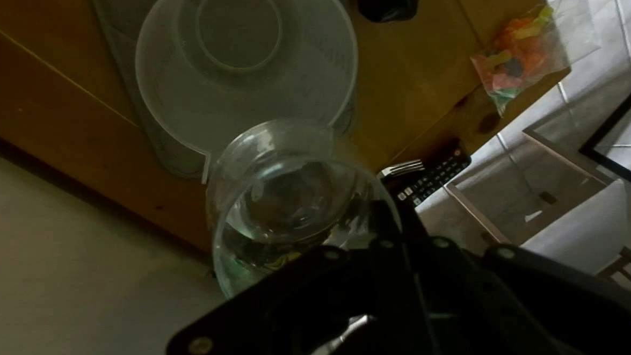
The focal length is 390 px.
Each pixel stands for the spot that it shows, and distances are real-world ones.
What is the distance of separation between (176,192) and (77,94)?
0.442 feet

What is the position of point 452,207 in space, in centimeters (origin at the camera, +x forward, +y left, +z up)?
(166.6, -58.2, -12.8)

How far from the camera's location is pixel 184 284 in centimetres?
45.7

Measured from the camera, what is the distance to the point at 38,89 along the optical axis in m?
0.343

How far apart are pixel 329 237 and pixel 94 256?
0.291m

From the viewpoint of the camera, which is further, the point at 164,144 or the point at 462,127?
the point at 462,127

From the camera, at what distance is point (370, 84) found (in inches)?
16.27

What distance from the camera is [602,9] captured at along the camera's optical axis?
1.346 metres

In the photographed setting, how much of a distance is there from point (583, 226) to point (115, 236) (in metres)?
1.422

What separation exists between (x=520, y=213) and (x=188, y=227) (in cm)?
176.1

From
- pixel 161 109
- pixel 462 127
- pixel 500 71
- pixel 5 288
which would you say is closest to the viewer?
pixel 161 109

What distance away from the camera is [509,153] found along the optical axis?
1619 millimetres

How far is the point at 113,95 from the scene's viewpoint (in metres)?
0.360

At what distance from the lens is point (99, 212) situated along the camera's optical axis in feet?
1.387

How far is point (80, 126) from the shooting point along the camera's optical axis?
0.368m

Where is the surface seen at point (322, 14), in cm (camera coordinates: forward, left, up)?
(26.8, -0.5, 11.1)

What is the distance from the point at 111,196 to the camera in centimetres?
41.7

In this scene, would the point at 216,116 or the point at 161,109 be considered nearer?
the point at 161,109

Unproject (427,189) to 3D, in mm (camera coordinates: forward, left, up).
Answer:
(478, -136, -14)

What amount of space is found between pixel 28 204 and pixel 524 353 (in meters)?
0.419

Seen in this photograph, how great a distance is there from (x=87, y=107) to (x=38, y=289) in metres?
0.159

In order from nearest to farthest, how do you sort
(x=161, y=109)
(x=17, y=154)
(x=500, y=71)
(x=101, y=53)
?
(x=161, y=109), (x=101, y=53), (x=17, y=154), (x=500, y=71)

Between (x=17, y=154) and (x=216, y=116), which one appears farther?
(x=17, y=154)
